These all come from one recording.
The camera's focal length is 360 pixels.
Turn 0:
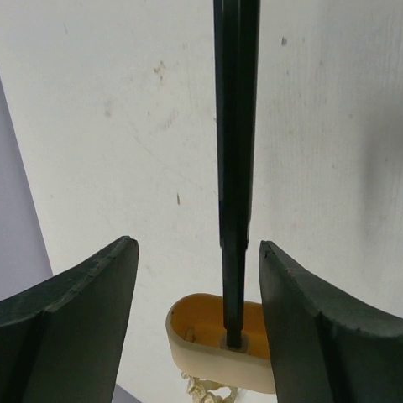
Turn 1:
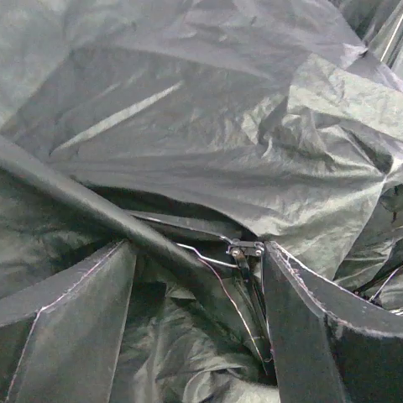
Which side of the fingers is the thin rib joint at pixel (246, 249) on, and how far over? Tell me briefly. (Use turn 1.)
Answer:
Best guess: 2.0 cm right.
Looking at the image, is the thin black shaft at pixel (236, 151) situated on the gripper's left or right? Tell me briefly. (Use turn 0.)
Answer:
The answer is right.
